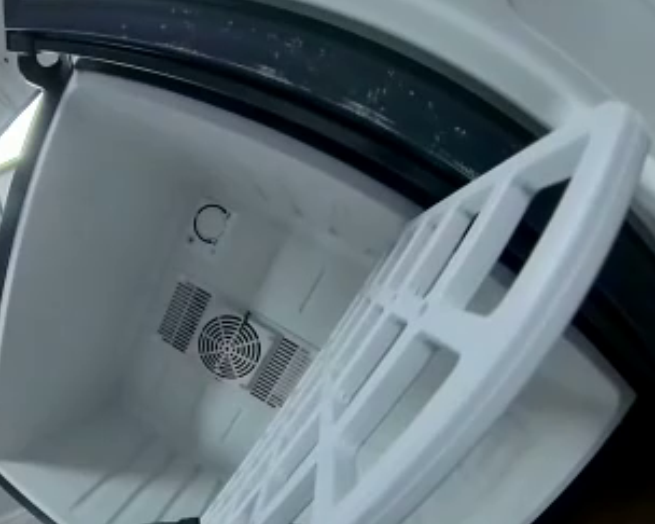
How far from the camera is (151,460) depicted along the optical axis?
12.38 inches

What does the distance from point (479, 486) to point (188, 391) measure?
0.348 meters

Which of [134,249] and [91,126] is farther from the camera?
[134,249]

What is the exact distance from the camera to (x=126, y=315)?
1.143ft

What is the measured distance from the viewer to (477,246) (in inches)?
3.65

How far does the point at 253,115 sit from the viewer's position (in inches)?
6.68

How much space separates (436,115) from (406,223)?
0.072 m

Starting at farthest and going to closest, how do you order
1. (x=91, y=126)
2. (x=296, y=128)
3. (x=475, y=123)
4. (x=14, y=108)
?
(x=14, y=108)
(x=91, y=126)
(x=296, y=128)
(x=475, y=123)

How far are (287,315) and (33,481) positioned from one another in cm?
34.0

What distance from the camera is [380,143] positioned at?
0.427 feet

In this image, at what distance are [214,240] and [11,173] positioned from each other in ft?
0.734

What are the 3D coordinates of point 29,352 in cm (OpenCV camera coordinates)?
(-26.4, 6.5, 20.6)

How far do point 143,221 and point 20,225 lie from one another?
14.1cm

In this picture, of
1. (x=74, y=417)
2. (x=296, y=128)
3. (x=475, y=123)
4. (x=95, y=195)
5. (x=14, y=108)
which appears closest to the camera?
(x=475, y=123)

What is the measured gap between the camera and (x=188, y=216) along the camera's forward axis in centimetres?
37.4

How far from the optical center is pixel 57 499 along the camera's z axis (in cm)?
18.6

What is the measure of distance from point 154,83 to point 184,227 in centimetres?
22.4

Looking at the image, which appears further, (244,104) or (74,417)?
(74,417)

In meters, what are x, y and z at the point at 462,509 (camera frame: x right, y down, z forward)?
(0.123, 0.187, 0.218)

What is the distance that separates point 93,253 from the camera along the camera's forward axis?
0.843 feet

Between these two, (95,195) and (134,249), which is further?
(134,249)

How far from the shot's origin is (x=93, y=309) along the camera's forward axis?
0.283 meters

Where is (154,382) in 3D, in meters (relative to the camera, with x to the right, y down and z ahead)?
(-0.230, 0.155, 0.374)
